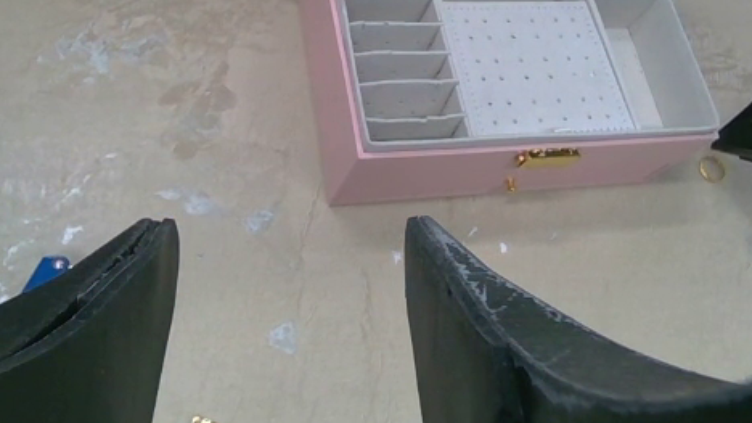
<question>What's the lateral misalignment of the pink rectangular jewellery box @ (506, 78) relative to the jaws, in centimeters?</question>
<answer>Right 11.4 centimeters</answer>
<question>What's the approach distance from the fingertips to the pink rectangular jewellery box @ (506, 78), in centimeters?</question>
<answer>Approximately 20.8 centimeters</answer>
